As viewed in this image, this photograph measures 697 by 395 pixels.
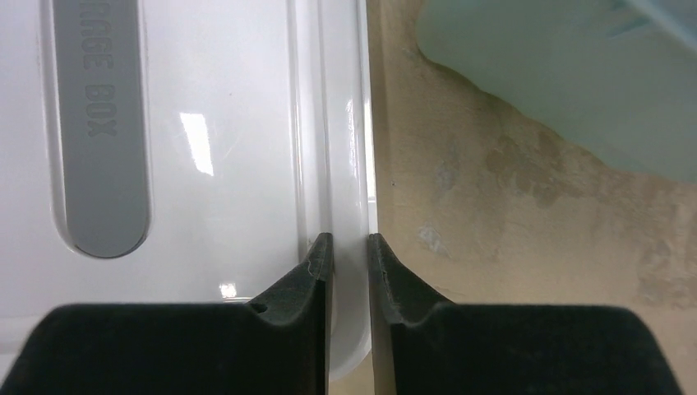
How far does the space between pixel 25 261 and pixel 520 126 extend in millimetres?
264

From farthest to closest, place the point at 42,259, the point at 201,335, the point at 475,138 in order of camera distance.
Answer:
the point at 475,138 > the point at 42,259 > the point at 201,335

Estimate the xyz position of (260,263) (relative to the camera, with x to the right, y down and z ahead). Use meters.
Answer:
(-0.045, 0.028, 0.168)

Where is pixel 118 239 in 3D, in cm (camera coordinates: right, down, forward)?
(-10.3, 1.6, 15.5)

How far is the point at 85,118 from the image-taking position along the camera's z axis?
14.9 centimetres

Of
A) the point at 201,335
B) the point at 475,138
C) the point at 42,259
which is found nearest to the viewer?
the point at 201,335

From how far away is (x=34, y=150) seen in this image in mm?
146

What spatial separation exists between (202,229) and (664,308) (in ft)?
1.045

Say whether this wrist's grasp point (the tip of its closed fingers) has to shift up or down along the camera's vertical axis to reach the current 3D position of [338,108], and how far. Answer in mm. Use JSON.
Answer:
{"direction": "up", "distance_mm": 58}

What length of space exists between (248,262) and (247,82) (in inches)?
3.25

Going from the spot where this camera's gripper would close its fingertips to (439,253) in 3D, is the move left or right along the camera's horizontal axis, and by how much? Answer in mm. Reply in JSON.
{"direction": "right", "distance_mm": 54}

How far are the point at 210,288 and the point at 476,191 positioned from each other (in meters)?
0.160

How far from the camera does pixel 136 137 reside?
15.3 cm

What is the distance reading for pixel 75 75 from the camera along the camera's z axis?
147mm

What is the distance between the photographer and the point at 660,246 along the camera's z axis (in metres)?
0.252

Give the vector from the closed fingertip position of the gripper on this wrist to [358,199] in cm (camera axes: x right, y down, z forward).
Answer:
(0.3, -1.7, 1.2)

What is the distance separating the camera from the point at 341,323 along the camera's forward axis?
166 mm

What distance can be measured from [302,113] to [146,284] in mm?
105

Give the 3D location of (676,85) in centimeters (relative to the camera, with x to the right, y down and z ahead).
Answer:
(8.6, -3.2, 9.4)

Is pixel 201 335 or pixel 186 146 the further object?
pixel 186 146

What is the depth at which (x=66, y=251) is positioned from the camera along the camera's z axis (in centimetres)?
15.2

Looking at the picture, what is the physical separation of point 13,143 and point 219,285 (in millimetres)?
101

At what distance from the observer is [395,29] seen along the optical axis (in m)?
0.200

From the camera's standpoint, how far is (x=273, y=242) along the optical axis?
16.7cm

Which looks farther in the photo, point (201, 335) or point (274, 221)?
point (274, 221)

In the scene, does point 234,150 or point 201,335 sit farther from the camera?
point 234,150

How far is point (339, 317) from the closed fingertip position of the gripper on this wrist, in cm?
4.1
